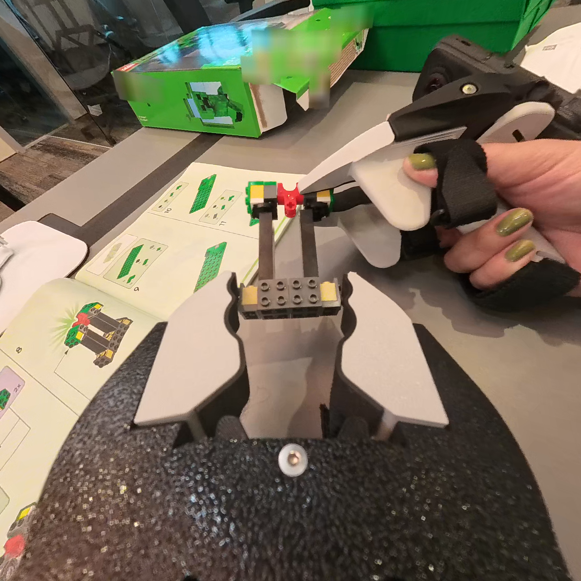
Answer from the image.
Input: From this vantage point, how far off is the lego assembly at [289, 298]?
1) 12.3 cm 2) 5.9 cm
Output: 1) 12.3 cm
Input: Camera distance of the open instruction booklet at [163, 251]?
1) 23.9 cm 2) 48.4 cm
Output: 1) 23.9 cm
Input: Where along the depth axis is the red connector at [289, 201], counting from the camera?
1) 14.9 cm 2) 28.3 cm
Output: 1) 14.9 cm
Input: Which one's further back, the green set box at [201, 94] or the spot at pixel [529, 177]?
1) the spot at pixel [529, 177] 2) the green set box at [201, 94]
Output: 2) the green set box at [201, 94]
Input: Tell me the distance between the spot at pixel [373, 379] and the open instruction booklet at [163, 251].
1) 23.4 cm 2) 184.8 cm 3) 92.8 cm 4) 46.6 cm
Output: 1) 23.4 cm
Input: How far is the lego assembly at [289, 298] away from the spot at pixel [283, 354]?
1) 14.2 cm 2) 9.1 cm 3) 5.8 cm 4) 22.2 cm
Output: 3) 5.8 cm
